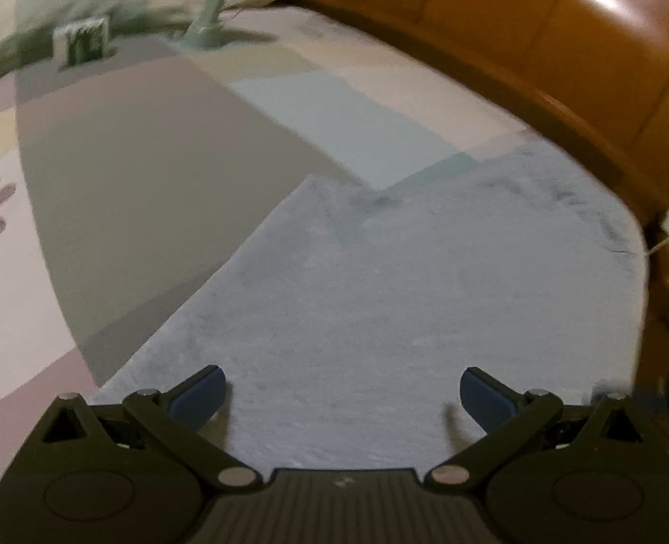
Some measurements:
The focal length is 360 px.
**What's the as-the-crow-flies distance from pixel (58, 262) to pixel (132, 158)? Give it in centimetres.**
11.2cm

**What's the as-the-crow-flies distance from the little box seen at (82, 44) to pixel (481, 325)? Give it in centimetres.**
56.5cm

**What's the as-the-crow-flies distance from the patchwork bedsheet seen at (153, 150) to pixel (183, 300)? Give it in centimetres.**
15.3cm

**What's the as-the-crow-flies distance from pixel (164, 321) to the light blue fuzzy garment seen at (386, 296)? Give it in centimetres.**
12.4cm

**What's the as-the-crow-flies distance from pixel (439, 265) to pixel (355, 246)? Give it in centimetres.**
6.0cm

**Verify: the little box seen at (82, 44) has smaller depth from the camera than the light blue fuzzy garment seen at (386, 296). (Y/N)**
N

